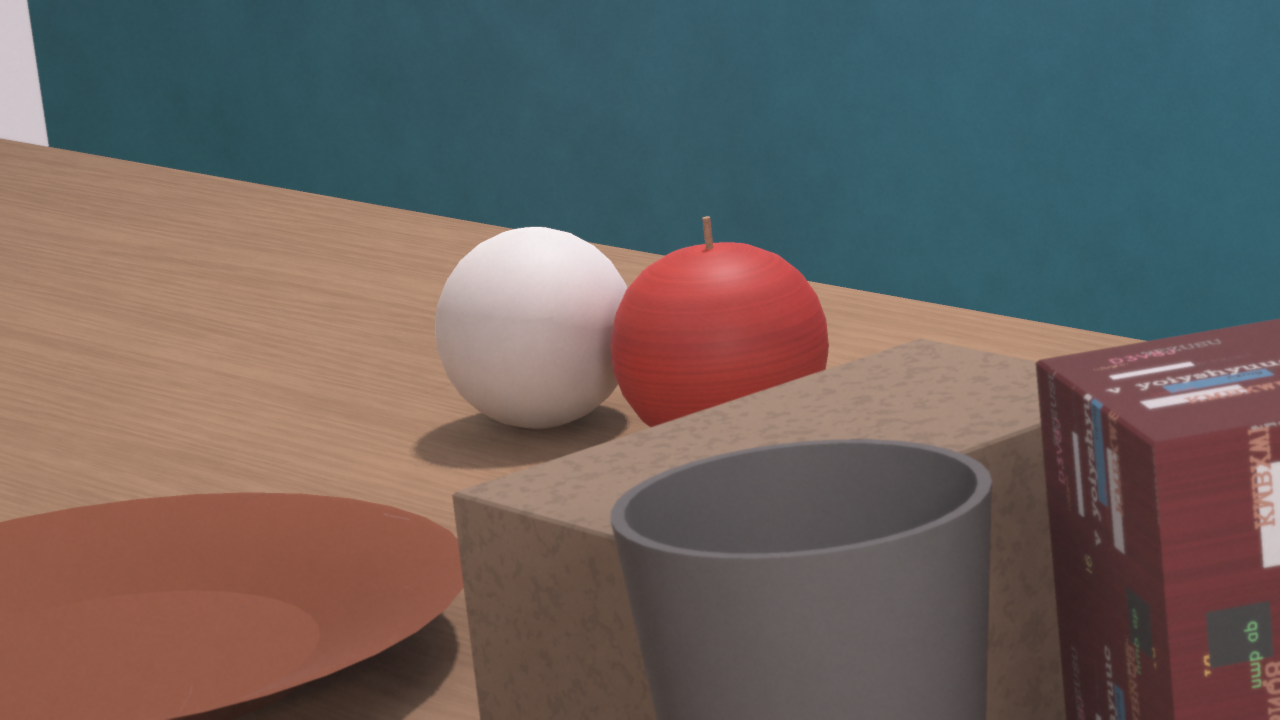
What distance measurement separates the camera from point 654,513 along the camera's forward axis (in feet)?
3.010

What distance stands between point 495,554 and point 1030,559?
134 millimetres

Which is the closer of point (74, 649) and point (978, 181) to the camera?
point (74, 649)

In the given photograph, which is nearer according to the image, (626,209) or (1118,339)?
(1118,339)

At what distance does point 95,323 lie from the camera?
5.226 ft

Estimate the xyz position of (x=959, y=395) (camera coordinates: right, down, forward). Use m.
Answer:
(0.082, 0.009, 1.066)

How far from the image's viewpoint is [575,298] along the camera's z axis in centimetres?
135.2

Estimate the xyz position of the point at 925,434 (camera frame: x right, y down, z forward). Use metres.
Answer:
(0.071, 0.019, 1.036)

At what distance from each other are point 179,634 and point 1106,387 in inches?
15.80

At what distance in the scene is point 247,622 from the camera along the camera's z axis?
1.207 metres

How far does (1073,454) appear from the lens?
2.938 ft

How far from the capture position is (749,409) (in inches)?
42.30

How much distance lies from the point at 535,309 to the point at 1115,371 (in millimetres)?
473

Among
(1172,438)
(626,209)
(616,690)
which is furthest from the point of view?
(626,209)

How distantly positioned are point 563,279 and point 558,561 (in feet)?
1.176

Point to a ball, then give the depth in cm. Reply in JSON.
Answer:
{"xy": [530, 327], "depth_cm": 134.8}

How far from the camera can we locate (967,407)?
3.460 feet

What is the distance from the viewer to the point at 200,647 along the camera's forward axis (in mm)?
1190
